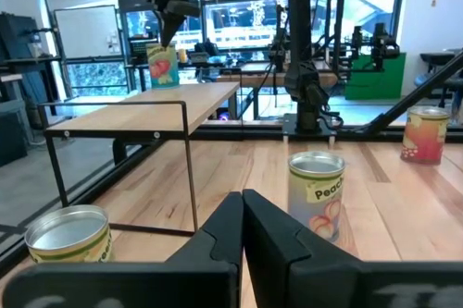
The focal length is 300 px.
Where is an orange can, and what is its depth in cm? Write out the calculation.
Pixel: (428, 118)
Endpoints: (420, 162), (430, 106)
Size in the image = sqrt((430 - 420)^2 + (162 - 106)^2) = 57 px
Actual size ≈ 10.7 cm
Distance = focal length * actual size / size in the image = 300 * 10.7 / 57 = 56.3 cm
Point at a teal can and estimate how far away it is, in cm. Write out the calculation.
Pixel: (163, 61)
Endpoints: (149, 67), (177, 63)
Size in the image = sqrt((177 - 149)^2 + (67 - 63)^2) = 28 px
Actual size ≈ 6.3 cm
Distance = focal length * actual size / size in the image = 300 * 6.3 / 28 = 67.5 cm
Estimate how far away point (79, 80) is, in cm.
481.0
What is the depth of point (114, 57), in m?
4.59
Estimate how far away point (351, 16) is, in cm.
432.3
